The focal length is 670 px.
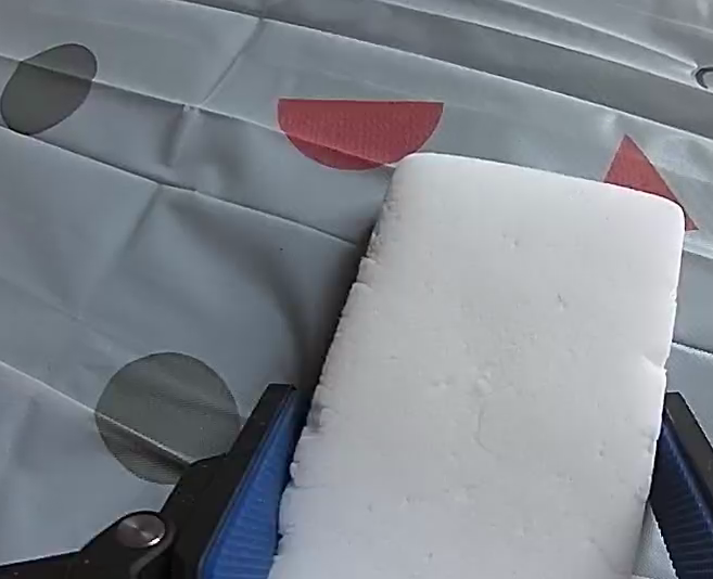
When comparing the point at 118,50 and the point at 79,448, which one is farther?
the point at 118,50

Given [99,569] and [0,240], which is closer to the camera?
[99,569]

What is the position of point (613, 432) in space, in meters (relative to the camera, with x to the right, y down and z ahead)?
(0.039, 0.023, 0.097)

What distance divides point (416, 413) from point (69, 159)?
106mm

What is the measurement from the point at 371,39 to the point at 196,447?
0.104 meters

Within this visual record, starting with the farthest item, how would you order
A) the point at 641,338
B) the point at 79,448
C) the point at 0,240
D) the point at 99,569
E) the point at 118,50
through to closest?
the point at 118,50
the point at 0,240
the point at 79,448
the point at 641,338
the point at 99,569

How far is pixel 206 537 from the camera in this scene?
81 mm

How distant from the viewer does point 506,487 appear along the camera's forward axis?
97mm

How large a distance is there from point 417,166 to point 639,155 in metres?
0.055

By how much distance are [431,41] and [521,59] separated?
0.023 metres

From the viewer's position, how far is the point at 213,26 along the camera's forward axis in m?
0.165

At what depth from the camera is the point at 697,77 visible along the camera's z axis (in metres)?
0.145

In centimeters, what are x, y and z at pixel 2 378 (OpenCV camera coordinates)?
(-7.7, 2.0, 13.0)

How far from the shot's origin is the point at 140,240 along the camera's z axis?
141mm

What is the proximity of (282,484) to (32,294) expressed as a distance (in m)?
0.075

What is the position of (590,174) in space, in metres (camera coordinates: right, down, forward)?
(0.051, -0.025, 0.137)

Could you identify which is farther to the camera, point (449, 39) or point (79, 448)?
point (449, 39)

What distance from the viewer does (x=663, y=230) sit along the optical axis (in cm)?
10.8

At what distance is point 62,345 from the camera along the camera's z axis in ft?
0.434

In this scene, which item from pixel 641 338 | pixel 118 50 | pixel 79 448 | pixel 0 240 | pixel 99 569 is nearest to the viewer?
pixel 99 569

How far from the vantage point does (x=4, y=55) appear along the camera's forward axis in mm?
170

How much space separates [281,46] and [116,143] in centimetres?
4.8

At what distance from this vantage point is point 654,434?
0.315 feet
